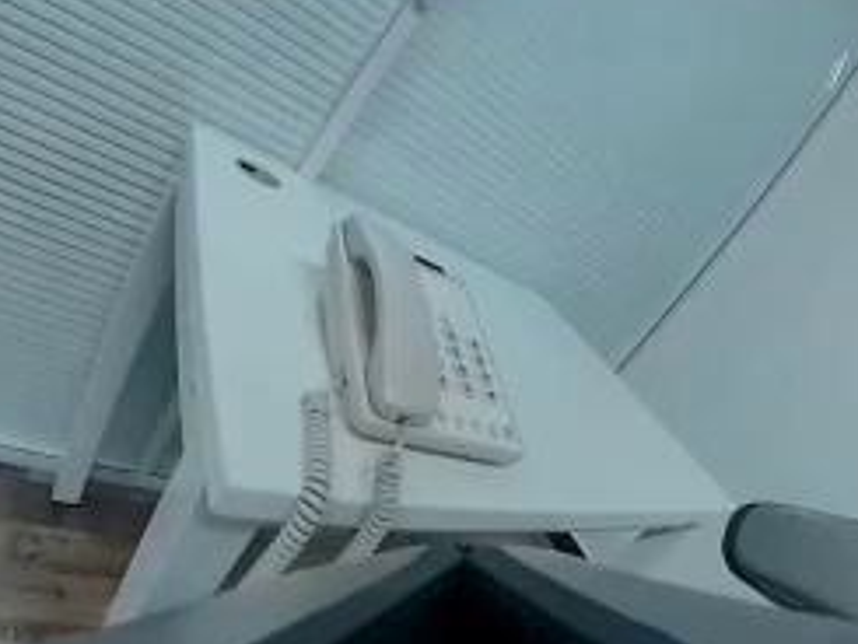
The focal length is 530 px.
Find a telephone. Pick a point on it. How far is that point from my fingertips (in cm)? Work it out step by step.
Where the fingertips would meet: pixel (501, 535), depth ~ 11.0 cm
Telephone: pixel (414, 369), depth ~ 34.8 cm
Forward = object depth - fingertip depth = 34.8 - 11.0 = 23.8 cm
Right of the fingertips ~ -4.1 cm
Down from the fingertips ~ -0.2 cm
Distance = sqrt(forward**2 + right**2 + down**2) = sqrt(23.8**2 + (-4.1)**2 + (-0.2)**2) = 24.2 cm
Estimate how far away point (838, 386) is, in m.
1.100
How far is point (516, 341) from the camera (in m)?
0.769
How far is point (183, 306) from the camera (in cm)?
38.0
